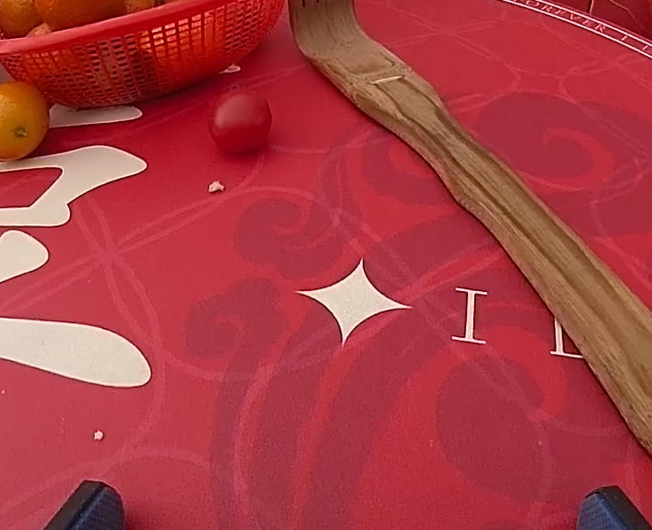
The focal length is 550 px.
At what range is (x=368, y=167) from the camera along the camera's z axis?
187 mm

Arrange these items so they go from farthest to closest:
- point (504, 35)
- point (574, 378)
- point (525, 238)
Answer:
point (504, 35), point (525, 238), point (574, 378)

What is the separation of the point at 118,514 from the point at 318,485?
1.77 inches

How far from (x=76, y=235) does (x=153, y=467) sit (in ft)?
0.296

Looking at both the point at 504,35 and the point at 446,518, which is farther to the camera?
the point at 504,35

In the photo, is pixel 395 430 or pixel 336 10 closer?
pixel 395 430

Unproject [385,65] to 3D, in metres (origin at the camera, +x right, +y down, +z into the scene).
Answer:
(0.024, -0.085, 0.222)

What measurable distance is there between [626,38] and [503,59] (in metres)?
0.116

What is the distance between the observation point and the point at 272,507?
0.109 metres

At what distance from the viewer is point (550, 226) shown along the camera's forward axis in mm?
154

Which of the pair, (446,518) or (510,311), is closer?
(446,518)

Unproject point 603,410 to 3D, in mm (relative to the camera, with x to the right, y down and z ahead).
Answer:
(70, 35, 122)

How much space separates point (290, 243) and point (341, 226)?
0.017 m

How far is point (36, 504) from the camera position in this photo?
109 millimetres

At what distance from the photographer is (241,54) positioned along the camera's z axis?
23.0cm

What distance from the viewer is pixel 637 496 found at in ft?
0.345

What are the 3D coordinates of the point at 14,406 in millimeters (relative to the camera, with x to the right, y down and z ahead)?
(-85, 36, 127)

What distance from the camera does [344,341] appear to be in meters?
0.139

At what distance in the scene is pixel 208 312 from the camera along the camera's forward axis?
0.146 m

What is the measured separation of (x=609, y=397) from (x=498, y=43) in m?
0.207

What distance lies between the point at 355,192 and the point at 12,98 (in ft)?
0.468

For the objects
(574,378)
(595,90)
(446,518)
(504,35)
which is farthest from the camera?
(504,35)

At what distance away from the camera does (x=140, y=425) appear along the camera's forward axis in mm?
124
